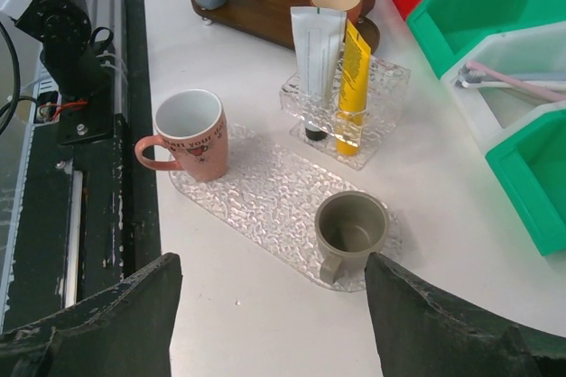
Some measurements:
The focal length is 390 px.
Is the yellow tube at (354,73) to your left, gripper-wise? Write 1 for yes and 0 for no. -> 0
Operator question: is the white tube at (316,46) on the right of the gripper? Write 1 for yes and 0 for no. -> 1
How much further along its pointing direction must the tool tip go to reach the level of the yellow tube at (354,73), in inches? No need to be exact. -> around 10 in
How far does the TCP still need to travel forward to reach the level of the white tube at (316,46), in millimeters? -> around 270 mm
